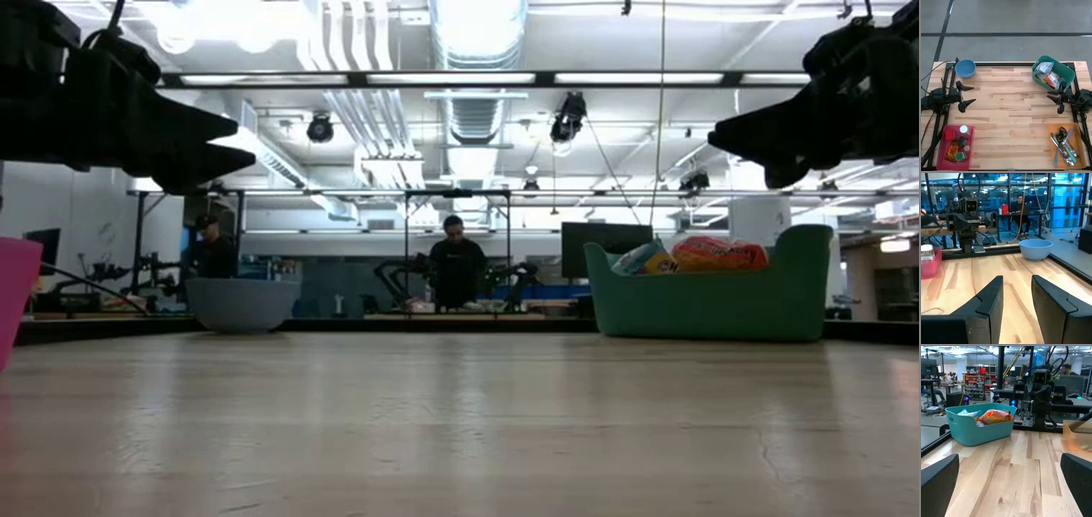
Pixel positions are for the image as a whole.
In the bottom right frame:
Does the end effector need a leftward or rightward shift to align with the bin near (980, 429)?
Easy: left.
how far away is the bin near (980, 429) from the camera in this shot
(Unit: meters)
About 0.547 m.
